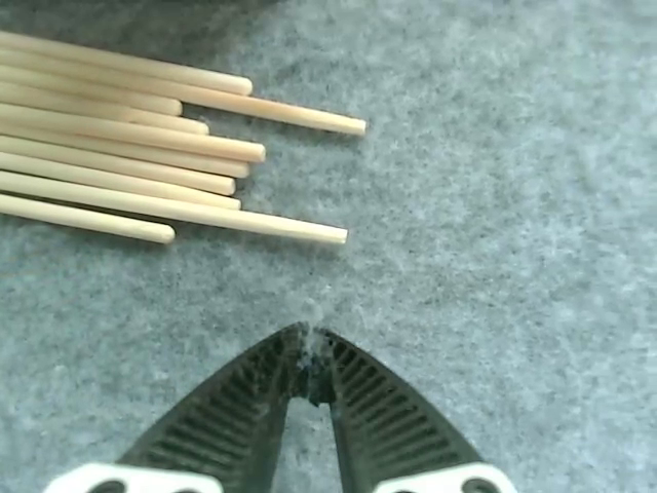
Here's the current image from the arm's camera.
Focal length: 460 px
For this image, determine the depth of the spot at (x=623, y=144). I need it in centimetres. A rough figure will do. Depth: 14 centimetres.
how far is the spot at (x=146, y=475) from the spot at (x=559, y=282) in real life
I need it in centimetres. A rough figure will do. It comes to 12 centimetres.
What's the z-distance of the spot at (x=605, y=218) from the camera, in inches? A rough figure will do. Around 5 inches.
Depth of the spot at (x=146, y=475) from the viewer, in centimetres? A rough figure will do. 7 centimetres or so.
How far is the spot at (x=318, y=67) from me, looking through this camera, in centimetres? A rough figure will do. Depth: 15 centimetres.
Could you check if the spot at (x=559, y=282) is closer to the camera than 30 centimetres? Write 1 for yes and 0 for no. 1
